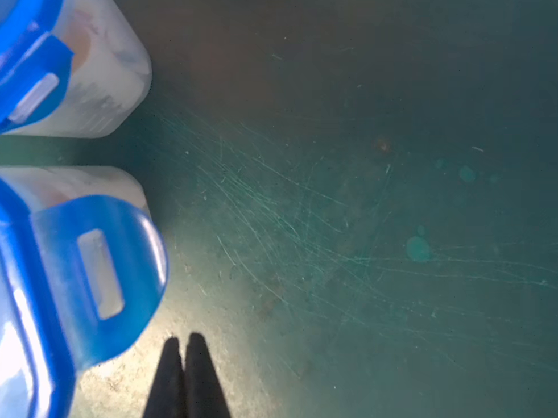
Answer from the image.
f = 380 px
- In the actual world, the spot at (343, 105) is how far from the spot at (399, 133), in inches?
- A string stretched from the spot at (343, 105) to the spot at (399, 133) would measure 1.3 inches.
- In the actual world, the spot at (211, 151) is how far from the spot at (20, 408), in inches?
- A string stretched from the spot at (211, 151) to the spot at (20, 408) would measure 6.3 inches.
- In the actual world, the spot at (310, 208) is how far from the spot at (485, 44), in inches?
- A string stretched from the spot at (310, 208) to the spot at (485, 44) would measure 5.0 inches.
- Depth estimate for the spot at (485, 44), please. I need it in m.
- Relative to the camera, the spot at (485, 44) sits at a depth of 0.239 metres.
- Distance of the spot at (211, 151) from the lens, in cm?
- Looking through the camera, the spot at (211, 151) is about 22.3 centimetres away.
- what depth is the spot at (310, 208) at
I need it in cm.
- Along the camera's viewing axis, the spot at (310, 208) is 23.4 centimetres out.
